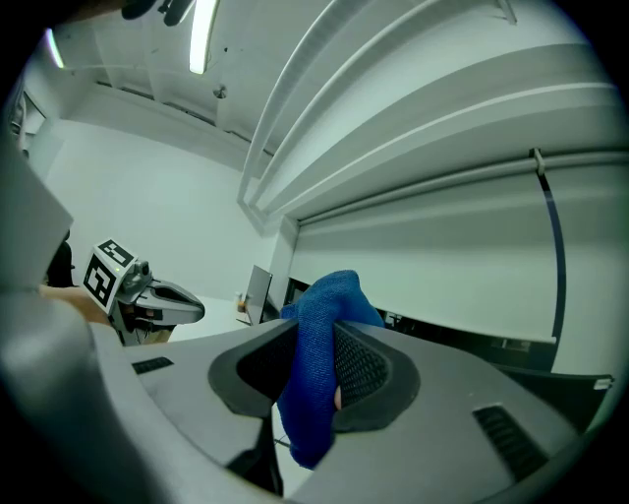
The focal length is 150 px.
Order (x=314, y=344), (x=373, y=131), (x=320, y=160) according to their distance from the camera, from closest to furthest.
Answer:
(x=314, y=344), (x=373, y=131), (x=320, y=160)

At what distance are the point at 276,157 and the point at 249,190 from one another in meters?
1.400

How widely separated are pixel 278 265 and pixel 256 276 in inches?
15.48

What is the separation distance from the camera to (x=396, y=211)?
2.290 ft

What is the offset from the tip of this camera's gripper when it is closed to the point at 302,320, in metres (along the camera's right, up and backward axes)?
(-0.002, 0.003, 0.009)

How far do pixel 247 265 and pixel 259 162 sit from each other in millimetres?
1736

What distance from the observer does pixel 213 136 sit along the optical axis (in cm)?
183.0

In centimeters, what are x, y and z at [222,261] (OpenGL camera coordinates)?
(-127.0, -17.1, -184.6)

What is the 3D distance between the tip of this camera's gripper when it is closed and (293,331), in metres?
0.017

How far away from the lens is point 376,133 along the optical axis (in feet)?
1.996

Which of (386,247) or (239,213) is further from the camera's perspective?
(239,213)

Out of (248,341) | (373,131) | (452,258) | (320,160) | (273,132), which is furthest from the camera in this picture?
(273,132)

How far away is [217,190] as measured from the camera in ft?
6.111

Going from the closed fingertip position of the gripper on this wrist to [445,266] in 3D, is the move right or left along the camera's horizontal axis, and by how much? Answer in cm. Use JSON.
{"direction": "right", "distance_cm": 49.6}

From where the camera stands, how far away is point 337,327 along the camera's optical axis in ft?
0.296

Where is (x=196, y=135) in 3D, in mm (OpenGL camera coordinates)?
(-1937, 1847, -1669)

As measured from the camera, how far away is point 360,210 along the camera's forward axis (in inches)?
36.28

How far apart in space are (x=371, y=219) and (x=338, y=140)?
49.9 centimetres

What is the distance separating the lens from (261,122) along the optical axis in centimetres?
68.8

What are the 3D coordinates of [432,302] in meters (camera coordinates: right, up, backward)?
(0.440, -0.201, -0.453)

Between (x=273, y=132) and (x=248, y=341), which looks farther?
(x=273, y=132)

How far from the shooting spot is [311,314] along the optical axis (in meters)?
0.097

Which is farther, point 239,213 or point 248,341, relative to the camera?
point 239,213

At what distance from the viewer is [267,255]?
1620 millimetres

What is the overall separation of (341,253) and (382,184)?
1.583 ft

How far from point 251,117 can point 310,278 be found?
2.488 meters

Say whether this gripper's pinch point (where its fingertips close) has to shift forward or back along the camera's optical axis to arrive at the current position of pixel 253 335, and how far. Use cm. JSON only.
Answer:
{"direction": "back", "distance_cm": 3.7}
